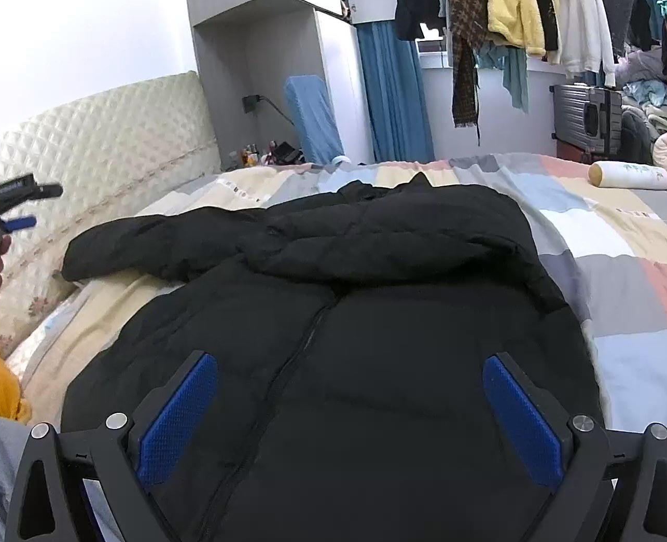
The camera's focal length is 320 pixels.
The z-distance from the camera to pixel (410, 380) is 25.5 centimetres.
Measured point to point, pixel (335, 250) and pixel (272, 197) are 50.5 centimetres apart.
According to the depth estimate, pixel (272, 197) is 85.4 centimetres from the camera.
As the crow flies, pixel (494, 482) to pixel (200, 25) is 162.0 centimetres.
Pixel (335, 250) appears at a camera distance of 41.2 centimetres.
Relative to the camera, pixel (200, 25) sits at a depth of 98.7 centimetres.
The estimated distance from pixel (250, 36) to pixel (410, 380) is 169.5 centimetres.
